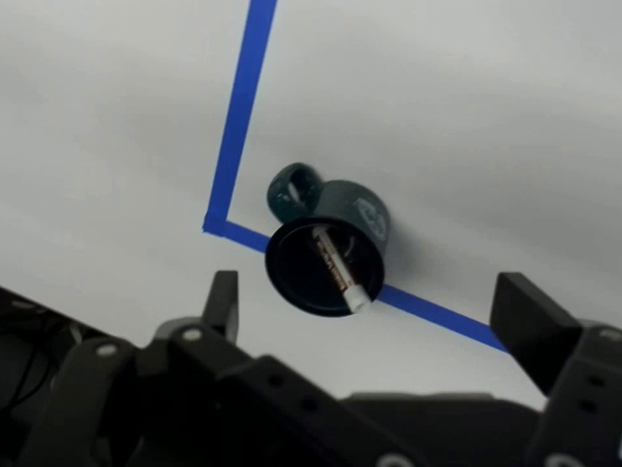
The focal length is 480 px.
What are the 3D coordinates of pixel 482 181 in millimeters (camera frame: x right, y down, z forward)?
(153, -46, 441)

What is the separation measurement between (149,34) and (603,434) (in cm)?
47.2

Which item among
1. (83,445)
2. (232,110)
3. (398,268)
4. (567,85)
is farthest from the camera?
(398,268)

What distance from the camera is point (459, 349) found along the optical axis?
53.3cm

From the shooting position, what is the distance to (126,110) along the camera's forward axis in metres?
0.488

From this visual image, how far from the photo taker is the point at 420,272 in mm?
499

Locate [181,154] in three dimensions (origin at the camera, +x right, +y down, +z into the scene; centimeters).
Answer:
(-13.8, -8.4, 49.8)

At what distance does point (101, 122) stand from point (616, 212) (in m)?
0.503

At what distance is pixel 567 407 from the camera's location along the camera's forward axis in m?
0.088

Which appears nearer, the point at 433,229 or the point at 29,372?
the point at 433,229

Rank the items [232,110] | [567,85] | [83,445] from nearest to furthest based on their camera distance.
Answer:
[83,445]
[567,85]
[232,110]

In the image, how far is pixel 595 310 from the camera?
47.4 centimetres

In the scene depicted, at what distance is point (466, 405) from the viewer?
0.317ft

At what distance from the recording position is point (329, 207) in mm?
407

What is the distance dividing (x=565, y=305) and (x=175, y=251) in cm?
41.9

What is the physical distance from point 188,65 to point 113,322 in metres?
0.382

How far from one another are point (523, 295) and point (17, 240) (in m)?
0.664

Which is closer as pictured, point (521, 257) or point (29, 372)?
point (521, 257)

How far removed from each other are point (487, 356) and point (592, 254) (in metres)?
0.151

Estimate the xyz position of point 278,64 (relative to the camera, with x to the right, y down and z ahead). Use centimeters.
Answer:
(-3.0, -15.3, 43.1)

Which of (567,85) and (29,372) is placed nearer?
(567,85)

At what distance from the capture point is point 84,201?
1.833 ft

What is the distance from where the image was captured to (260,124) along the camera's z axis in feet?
1.516
